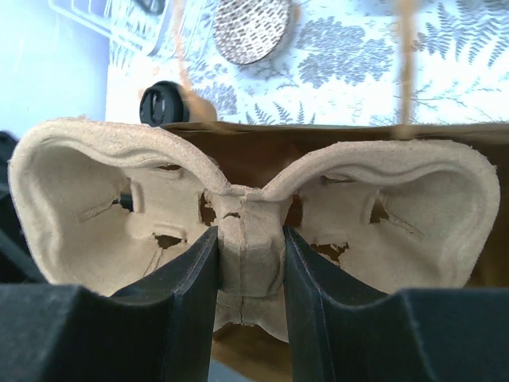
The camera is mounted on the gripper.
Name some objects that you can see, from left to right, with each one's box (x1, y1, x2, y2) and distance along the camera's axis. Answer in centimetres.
1. clear plastic container: [48, 0, 205, 58]; 61.1 cm
2. black-capped bottle: [139, 81, 217, 127]; 42.5 cm
3. round patterned coaster: [213, 0, 291, 65]; 44.7 cm

